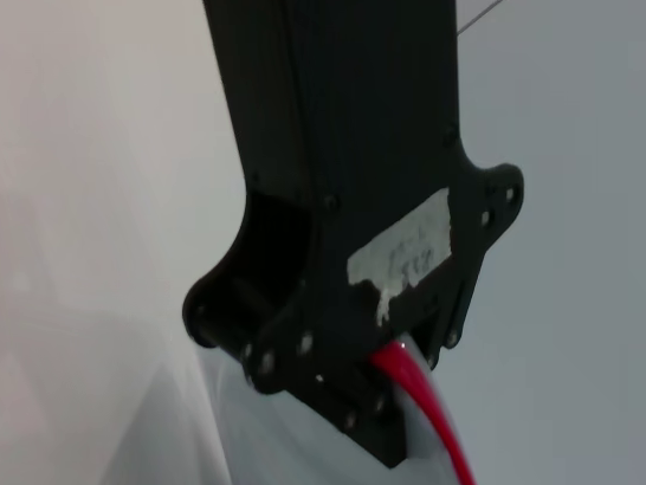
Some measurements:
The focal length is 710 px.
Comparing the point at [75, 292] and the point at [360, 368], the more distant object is the point at [75, 292].
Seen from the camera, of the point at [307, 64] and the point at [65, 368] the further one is the point at [65, 368].
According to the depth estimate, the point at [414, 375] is 19.5cm from the camera.
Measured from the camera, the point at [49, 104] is 38.7cm away.
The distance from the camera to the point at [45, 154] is 37.8cm.
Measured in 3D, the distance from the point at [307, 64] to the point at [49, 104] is 29.1cm.
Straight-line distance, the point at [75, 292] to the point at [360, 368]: 22.1cm.
